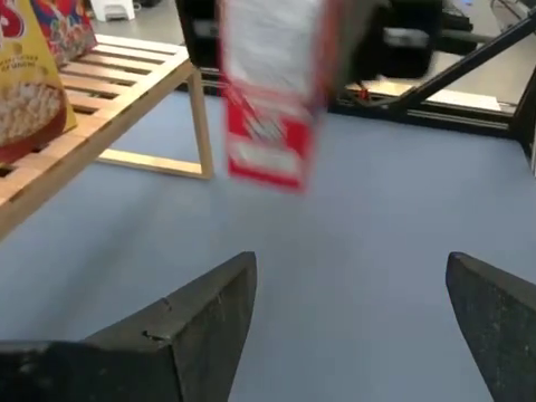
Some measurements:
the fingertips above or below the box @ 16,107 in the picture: Below.
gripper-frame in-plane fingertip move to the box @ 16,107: Left: 19.1 cm / up: 3.7 cm.
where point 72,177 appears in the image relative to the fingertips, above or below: Above.
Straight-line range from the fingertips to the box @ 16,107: 23.0 cm.
